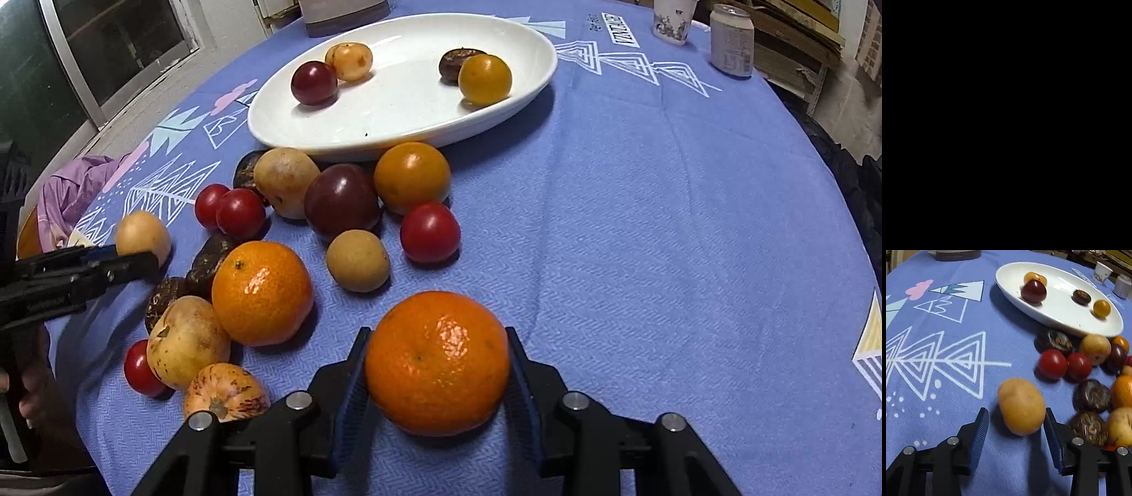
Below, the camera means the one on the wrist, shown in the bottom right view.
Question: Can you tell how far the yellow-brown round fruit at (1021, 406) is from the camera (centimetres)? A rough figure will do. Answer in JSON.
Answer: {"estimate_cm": 10}

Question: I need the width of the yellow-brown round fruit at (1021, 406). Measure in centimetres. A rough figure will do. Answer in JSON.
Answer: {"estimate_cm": 3}

